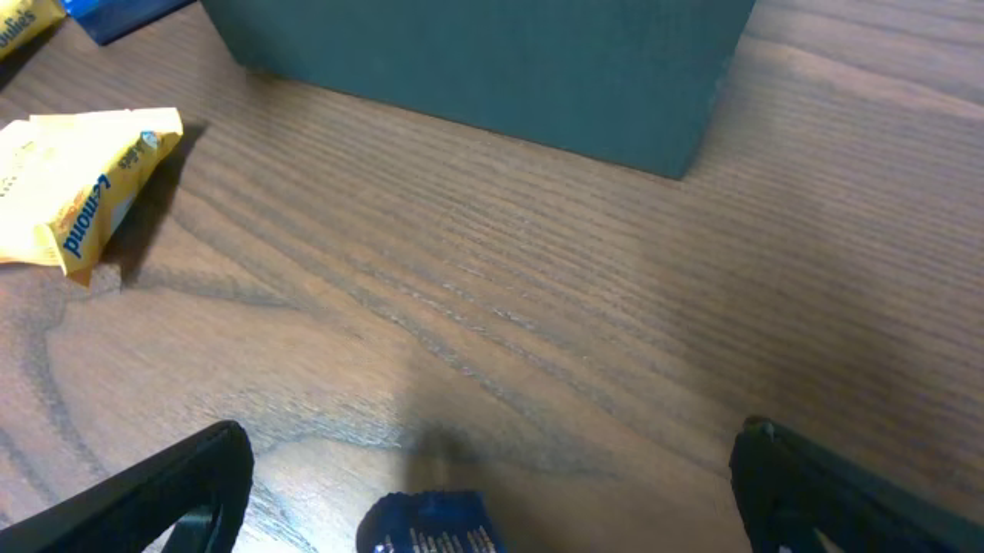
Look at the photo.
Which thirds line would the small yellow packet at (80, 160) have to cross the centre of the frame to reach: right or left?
Right.

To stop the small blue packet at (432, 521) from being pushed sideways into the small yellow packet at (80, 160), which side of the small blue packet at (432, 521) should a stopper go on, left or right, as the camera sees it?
Left.

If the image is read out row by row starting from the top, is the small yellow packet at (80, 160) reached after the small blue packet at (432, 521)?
No.

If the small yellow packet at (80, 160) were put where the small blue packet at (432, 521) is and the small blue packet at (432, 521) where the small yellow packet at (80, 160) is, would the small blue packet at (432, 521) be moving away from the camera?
Yes.

